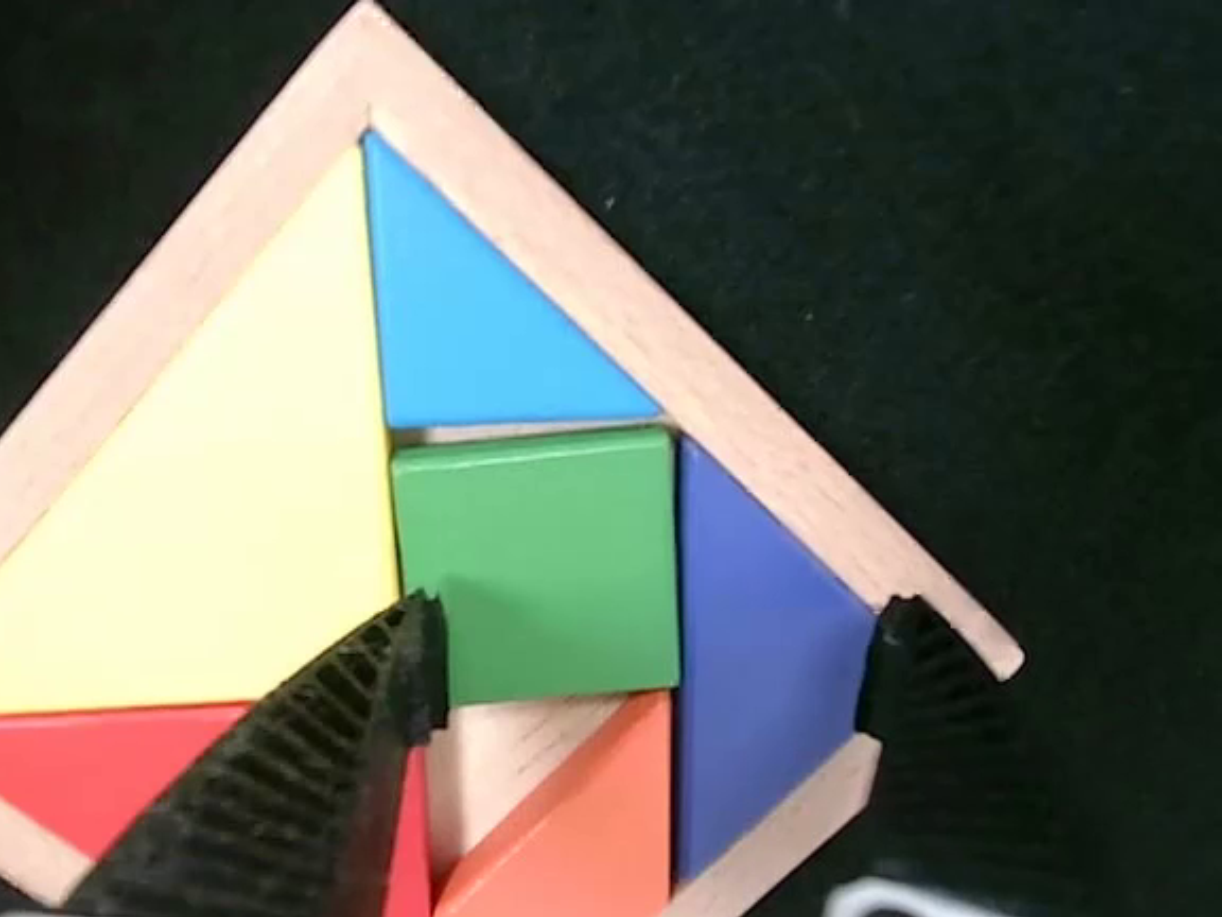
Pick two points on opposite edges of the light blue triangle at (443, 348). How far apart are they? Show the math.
Physical size ≈ 2.5 cm
Endpoints: (385, 409), (519, 270)
Apparent size = √((519 - 385)² + (409 - 270)²) = 193 px
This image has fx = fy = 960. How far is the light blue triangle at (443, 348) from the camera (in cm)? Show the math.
Depth = focal length · physical size / apparent size = 960 · 2.5 / 193 = 12.4 cm
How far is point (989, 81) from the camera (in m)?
0.123
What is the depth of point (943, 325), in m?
0.131
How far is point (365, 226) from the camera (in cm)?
11.9
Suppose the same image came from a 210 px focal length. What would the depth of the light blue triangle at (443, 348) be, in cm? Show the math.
Depth = focal length · physical size / apparent size = 210 · 2.5 / 193 = 2.7 cm
